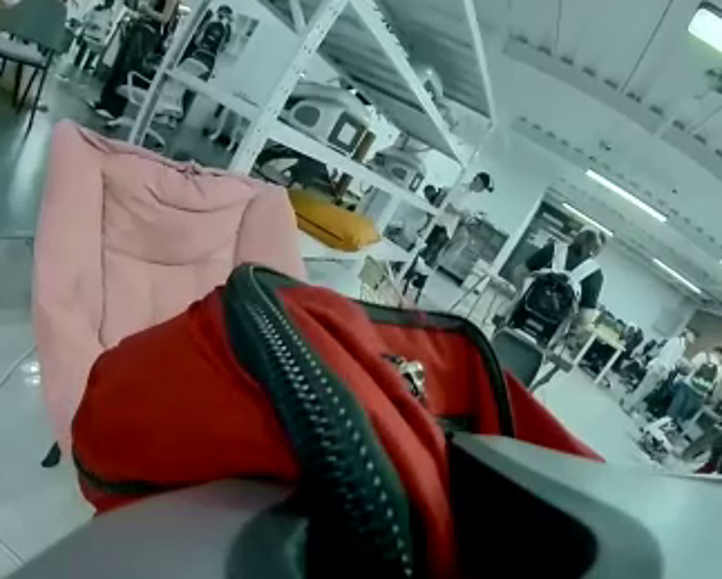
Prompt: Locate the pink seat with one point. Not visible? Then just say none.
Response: 137,253

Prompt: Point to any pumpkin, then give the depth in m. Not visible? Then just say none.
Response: none

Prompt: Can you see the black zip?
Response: yes

